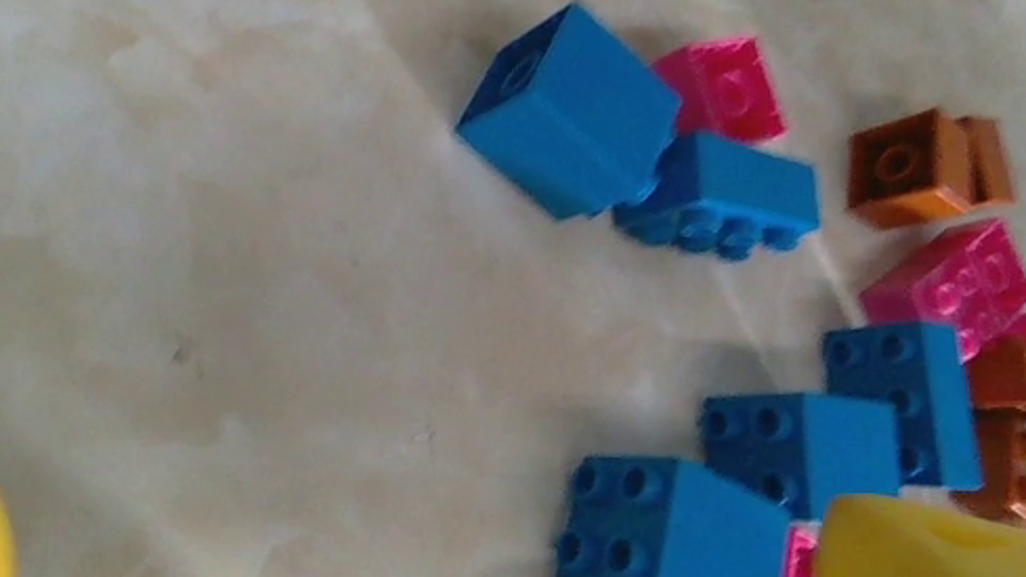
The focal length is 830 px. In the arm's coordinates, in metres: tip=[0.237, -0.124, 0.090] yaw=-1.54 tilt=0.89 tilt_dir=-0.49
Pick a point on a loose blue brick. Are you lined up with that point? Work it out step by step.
Loose blue brick: at (682, 540)
Going straight down, the gripper lands at: (197, 507)
Gap right in the picture ≈ 0.096 m
Gap up in the picture ≈ -0.007 m
Picture right, in the arm's axes = (cos(yaw), sin(yaw)) = (cos(-1.54), sin(-1.54)) = (0.031, -1.000)
Picture up, in the arm's axes = (-sin(yaw), cos(yaw)) = (1.000, 0.031)
Move = gap right × picture right + gap up × picture up = 0.096 × (0.031, -1.000) + (-0.007) × (1.000, 0.031) = (-0.004, -0.096) m
Target = tip + move = (0.237, -0.124) + (-0.004, -0.096) = (0.233, -0.220) m
Distance to move = √((-0.004)² + (-0.096)²) = 0.096 m
Lined up (within 0.02 m)? 0.096 ≥ 0.02, so no
